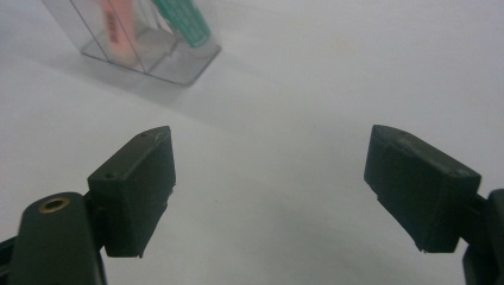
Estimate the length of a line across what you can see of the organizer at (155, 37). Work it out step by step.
Actual span ≈ 12.7 cm
Edge pixels: (74, 42), (218, 42)
Apparent span = 218 − 74 = 144 px
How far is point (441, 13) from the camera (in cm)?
24.8
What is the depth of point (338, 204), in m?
0.148
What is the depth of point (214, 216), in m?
0.147
